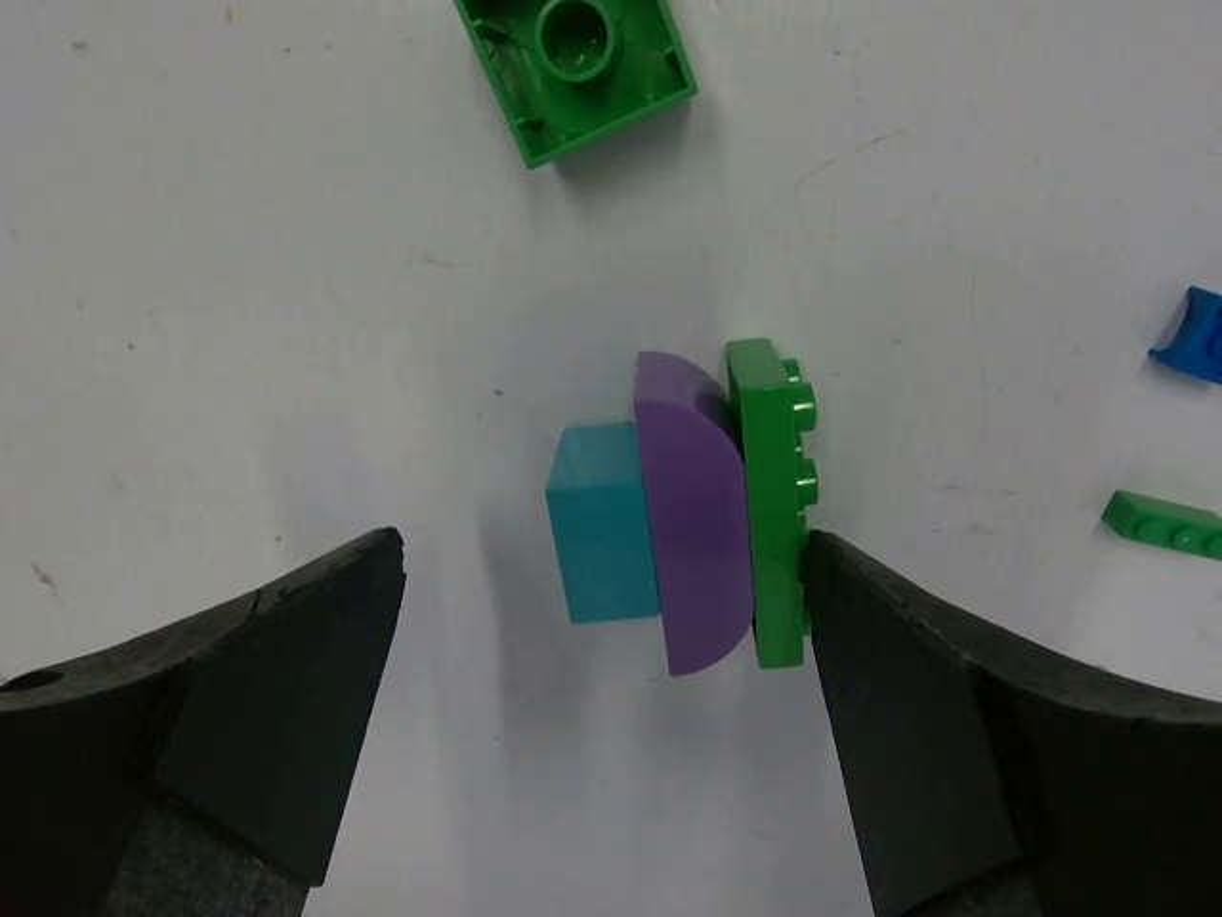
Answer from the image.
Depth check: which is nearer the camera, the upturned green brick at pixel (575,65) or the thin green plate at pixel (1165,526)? Closer: the upturned green brick
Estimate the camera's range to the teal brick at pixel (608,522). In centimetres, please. The camera is 14.7cm from the teal brick at pixel (608,522).
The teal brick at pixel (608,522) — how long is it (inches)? I'd guess 1.7in.
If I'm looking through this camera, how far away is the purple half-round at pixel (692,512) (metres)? The camera is 0.144m from the purple half-round at pixel (692,512).
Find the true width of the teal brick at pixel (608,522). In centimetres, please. Approximately 1.9cm.
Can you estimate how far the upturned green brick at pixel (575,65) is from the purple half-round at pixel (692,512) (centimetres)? Approximately 8.3cm.
